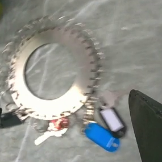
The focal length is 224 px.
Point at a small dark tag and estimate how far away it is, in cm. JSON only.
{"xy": [112, 119], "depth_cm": 29.3}
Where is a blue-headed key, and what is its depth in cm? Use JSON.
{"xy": [102, 137], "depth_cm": 28.9}
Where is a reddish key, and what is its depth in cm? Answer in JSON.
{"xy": [58, 124], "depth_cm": 31.4}
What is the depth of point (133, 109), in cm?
14.0
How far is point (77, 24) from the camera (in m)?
0.335
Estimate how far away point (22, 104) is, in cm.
33.7
